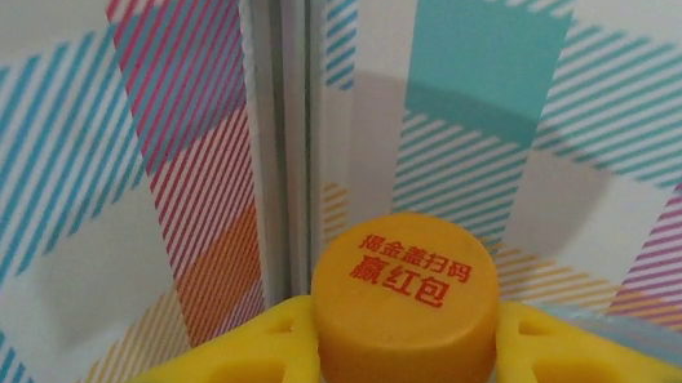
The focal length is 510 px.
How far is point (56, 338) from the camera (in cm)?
24.2
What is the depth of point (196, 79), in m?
0.282
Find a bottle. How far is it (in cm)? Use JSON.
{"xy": [406, 294], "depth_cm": 7.6}
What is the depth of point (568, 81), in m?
0.291
